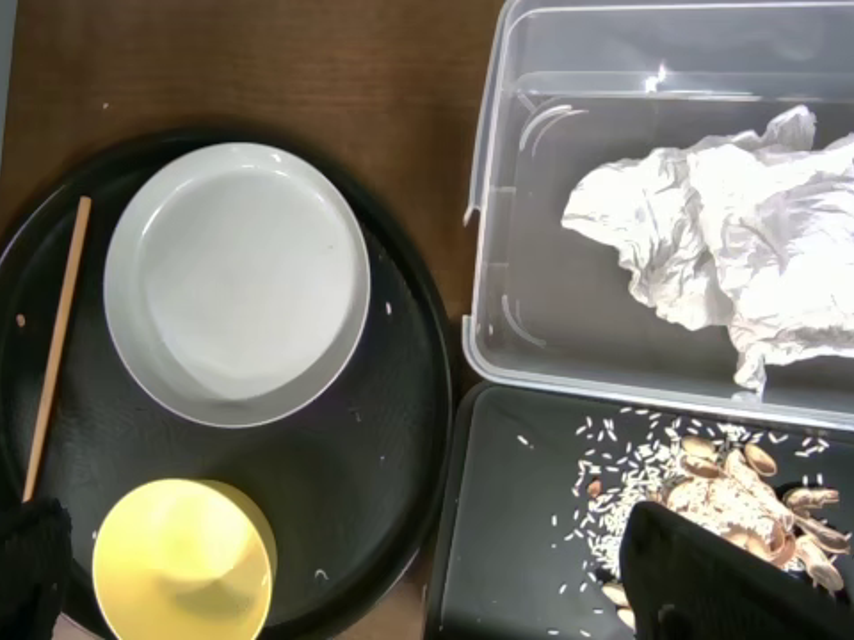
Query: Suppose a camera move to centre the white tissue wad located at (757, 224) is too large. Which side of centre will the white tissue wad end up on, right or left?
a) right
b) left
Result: b
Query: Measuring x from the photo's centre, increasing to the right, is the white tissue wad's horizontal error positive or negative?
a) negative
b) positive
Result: b
